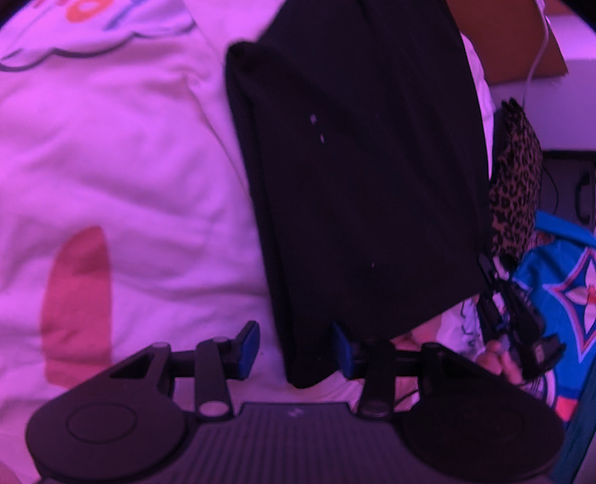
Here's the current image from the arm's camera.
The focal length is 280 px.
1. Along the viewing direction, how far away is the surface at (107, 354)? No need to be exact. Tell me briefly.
About 11 centimeters from the camera.
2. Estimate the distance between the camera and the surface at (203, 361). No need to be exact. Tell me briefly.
Roughly 8 centimeters from the viewpoint.
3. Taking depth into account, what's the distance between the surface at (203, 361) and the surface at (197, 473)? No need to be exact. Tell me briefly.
It comes to 5 centimeters.
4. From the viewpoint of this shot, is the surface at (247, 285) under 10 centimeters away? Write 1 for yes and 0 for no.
0
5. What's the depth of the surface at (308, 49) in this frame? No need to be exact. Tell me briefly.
Around 14 centimeters.
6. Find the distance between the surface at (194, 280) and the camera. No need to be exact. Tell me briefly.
Somewhere near 13 centimeters.
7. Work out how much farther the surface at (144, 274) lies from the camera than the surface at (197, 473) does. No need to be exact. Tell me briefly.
I'd say 8 centimeters.
